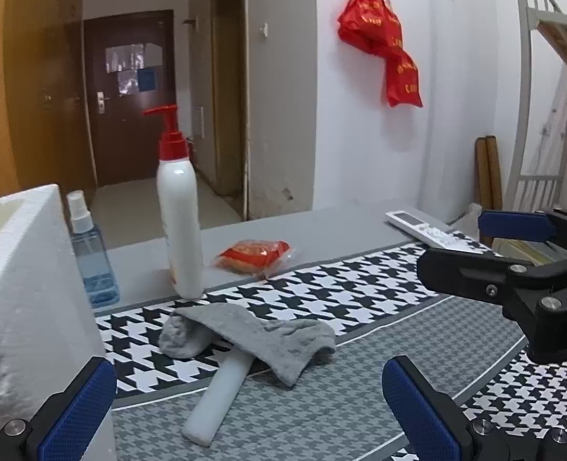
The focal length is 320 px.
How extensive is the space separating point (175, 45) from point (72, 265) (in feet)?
12.431

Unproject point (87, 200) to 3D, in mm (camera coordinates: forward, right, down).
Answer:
(2547, -1789, -319)

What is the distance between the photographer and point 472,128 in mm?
1851

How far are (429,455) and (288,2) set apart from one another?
171.6 cm

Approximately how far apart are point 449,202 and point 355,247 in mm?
1889

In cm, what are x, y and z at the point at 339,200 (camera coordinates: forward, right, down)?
(155.7, 27.5, -15.1)

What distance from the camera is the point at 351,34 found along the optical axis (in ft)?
3.851

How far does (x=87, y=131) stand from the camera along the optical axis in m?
2.963

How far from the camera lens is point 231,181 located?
9.531ft

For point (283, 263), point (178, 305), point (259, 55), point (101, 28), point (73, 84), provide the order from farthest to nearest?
point (101, 28)
point (73, 84)
point (259, 55)
point (283, 263)
point (178, 305)

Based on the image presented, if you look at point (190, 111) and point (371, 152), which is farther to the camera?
point (190, 111)

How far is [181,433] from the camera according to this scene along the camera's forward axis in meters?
0.184

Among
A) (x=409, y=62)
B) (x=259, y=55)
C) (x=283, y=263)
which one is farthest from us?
(x=259, y=55)

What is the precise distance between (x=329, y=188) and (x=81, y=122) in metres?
2.689

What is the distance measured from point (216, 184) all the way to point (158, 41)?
1.897 m

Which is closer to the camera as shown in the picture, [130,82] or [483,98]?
[483,98]

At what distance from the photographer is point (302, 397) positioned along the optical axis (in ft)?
0.731

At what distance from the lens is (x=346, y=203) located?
1585 millimetres

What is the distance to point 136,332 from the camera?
0.908 ft

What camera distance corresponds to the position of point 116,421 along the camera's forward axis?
184mm

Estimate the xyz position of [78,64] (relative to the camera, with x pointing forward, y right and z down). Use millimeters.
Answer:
(2490, -2025, -1805)

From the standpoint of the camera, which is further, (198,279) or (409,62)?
(409,62)

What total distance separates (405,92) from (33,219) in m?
1.598
